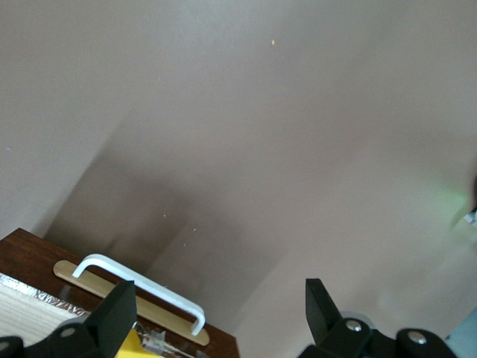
- Say someone nudges the handle at 142,285 straight toward the middle of the picture. Would it slide right or left?
- right
- If the image is read out row by row starting from the top, is the handle at 142,285 reached before the block at 132,346?
- yes
